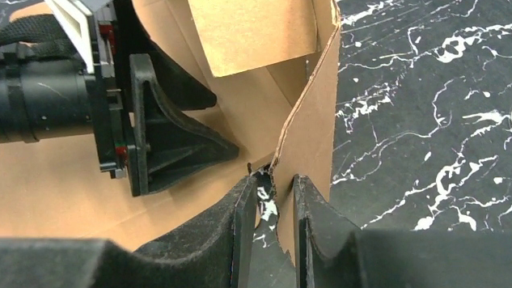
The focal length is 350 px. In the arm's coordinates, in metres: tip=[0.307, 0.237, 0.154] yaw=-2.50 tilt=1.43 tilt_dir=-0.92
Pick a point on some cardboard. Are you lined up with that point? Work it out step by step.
Cardboard: pixel (31, 190)
Where the gripper would land if it went straight down: (272, 182)
Error right in the image ≈ -0.223 m
Error up in the image ≈ 0.062 m (measured parallel to the ground, though from here the point appears below the landing spot)
Image right, in the arm's axes = (cos(yaw), sin(yaw)) = (cos(-2.50), sin(-2.50)) = (-0.801, -0.598)
Image up, in the arm's axes = (-sin(yaw), cos(yaw)) = (0.598, -0.801)
Move = error right × image right + error up × image up = -0.223 × (-0.801, -0.598) + 0.062 × (0.598, -0.801) = (0.216, 0.084) m
Target = tip + move = (0.307, 0.237) + (0.216, 0.084) = (0.523, 0.321) m
Length of the move = √(0.216² + 0.084²) = 0.232 m
Lined up (within 0.02 m)? 0.232 ≥ 0.02, so no
